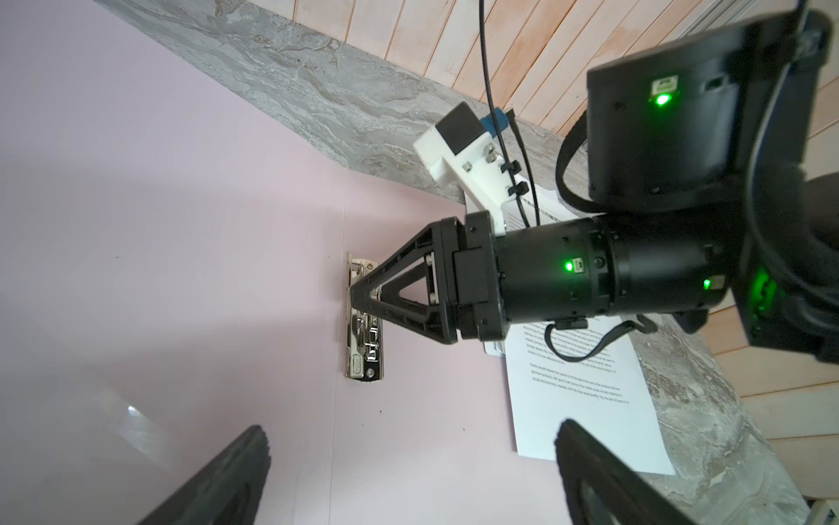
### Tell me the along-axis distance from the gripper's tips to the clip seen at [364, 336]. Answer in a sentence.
Looking down the gripper's axis, the fingertips are behind the clip seen at [364, 336] by 0.118 meters.

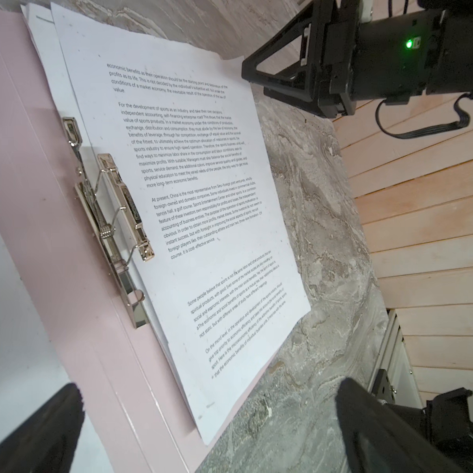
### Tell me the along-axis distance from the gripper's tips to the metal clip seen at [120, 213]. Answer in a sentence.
Looking down the gripper's axis, the fingertips are behind the metal clip seen at [120, 213] by 0.102 meters.

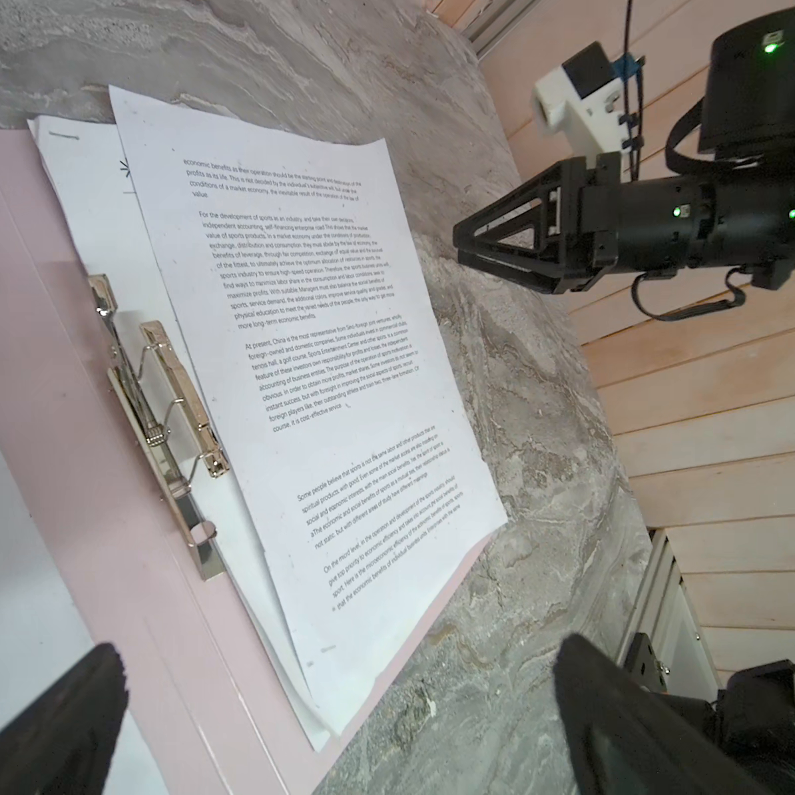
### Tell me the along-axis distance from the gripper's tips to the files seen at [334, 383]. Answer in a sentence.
Looking down the gripper's axis, the fingertips are behind the files seen at [334, 383] by 0.195 meters.

